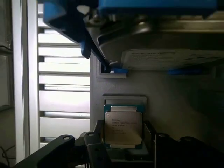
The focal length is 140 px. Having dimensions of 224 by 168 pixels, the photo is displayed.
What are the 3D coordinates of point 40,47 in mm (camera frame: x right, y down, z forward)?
(-102, -55, 195)

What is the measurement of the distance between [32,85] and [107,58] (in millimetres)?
160

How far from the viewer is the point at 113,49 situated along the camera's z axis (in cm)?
6.5

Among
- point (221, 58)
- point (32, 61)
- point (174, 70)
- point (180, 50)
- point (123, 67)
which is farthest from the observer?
point (32, 61)

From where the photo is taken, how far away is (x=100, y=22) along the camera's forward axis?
0.043 metres

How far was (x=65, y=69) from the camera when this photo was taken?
0.196m

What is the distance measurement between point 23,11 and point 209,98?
27.4 centimetres

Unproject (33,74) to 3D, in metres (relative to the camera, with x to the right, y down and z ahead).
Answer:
(-0.113, -0.016, 0.198)

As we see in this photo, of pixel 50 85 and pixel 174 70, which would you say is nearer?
pixel 174 70

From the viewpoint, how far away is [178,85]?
0.597 ft

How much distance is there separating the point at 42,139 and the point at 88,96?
0.098m

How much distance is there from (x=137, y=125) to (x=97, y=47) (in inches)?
3.72

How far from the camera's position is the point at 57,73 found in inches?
7.76

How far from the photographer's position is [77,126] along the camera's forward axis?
0.658ft

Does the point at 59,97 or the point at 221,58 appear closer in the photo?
the point at 221,58

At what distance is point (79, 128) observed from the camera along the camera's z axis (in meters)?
0.201

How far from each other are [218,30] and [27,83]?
8.89 inches

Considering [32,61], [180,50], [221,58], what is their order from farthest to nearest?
1. [32,61]
2. [221,58]
3. [180,50]

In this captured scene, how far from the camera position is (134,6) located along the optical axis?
2.9 centimetres

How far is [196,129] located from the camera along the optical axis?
0.185 meters

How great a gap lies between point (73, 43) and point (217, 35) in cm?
17.8

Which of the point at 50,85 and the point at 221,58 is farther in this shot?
the point at 50,85

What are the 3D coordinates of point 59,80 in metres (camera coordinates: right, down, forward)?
(-0.075, -0.008, 0.198)
